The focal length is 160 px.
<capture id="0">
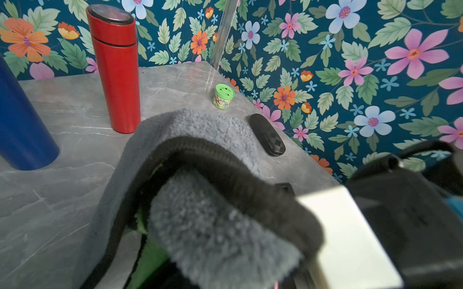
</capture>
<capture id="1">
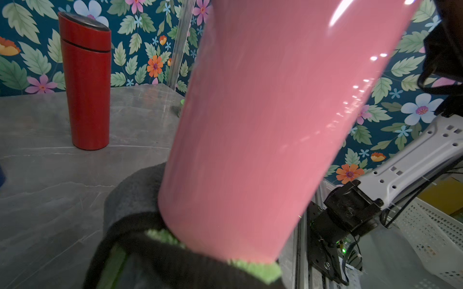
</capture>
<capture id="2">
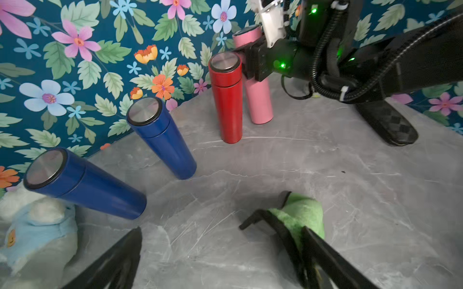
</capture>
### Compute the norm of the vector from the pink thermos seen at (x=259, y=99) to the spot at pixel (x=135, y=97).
0.374m

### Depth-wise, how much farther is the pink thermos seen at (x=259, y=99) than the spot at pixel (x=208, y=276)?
0.091m

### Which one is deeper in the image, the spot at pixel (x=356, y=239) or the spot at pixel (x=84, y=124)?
the spot at pixel (x=84, y=124)

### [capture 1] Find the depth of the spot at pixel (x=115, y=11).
0.485m

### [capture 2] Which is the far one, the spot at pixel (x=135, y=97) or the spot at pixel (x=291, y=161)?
the spot at pixel (x=135, y=97)

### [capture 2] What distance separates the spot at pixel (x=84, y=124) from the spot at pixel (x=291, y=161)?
0.590m

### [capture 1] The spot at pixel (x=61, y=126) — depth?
0.364m

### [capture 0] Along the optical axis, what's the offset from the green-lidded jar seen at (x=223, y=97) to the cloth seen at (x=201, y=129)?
-0.434m

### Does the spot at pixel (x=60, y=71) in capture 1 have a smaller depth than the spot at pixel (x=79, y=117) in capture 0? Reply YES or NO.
NO

